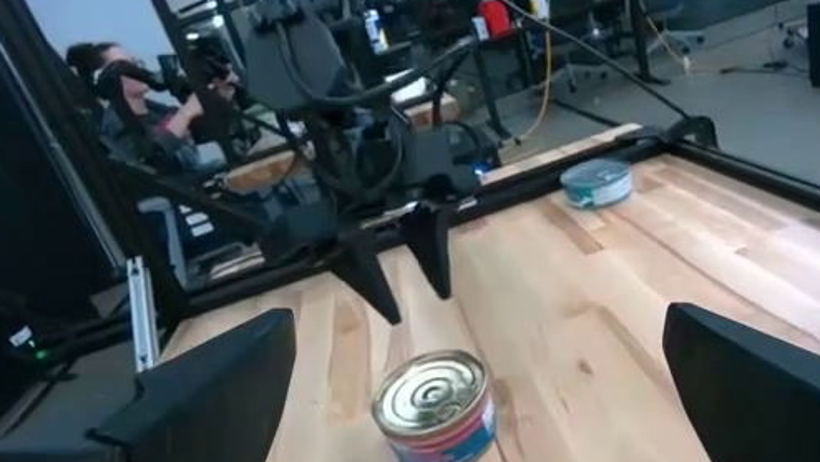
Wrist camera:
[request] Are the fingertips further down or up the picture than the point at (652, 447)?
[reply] Up
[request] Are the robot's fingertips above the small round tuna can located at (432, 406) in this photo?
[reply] Yes
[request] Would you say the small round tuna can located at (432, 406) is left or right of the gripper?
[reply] Left
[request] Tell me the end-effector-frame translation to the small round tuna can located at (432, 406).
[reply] Left by 1.8 centimeters, down by 17.5 centimeters, forward by 21.0 centimeters
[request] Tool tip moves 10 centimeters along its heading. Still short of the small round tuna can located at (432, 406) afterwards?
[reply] Yes
